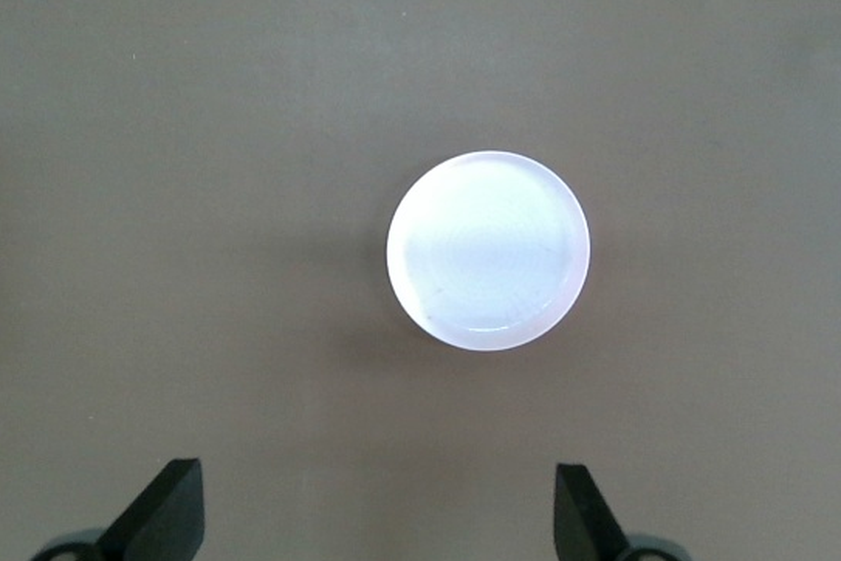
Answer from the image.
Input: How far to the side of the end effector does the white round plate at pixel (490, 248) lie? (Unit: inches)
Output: 3.0 in right
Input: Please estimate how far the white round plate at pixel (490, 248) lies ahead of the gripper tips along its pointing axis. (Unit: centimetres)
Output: roughly 40.2 cm
